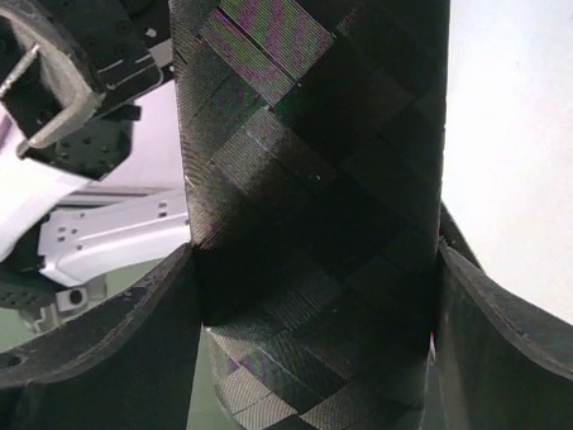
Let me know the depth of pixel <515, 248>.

13.9 in

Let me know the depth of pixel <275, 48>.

4.3 in

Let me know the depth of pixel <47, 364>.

2.9 in

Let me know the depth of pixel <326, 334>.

5.1 in

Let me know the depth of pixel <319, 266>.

4.8 in

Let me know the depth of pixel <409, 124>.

4.4 in

